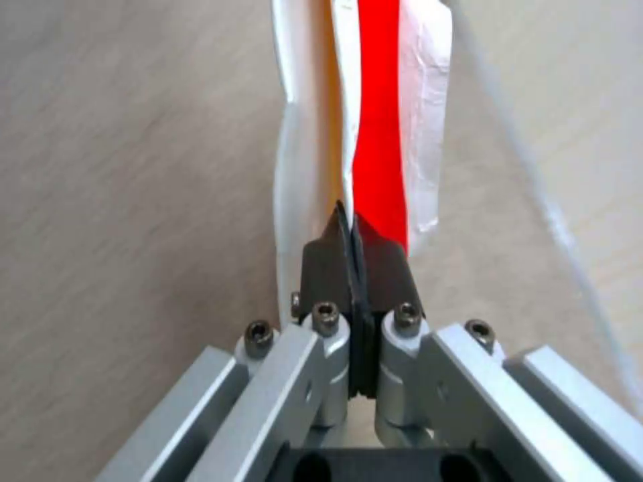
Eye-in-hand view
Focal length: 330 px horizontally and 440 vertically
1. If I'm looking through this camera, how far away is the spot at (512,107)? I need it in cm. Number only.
54.9
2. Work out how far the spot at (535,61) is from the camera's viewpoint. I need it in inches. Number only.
20.5
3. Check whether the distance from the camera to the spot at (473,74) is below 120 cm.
Yep
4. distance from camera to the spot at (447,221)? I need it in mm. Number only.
398
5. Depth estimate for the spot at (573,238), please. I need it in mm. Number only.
486
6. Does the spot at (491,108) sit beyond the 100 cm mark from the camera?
Nope
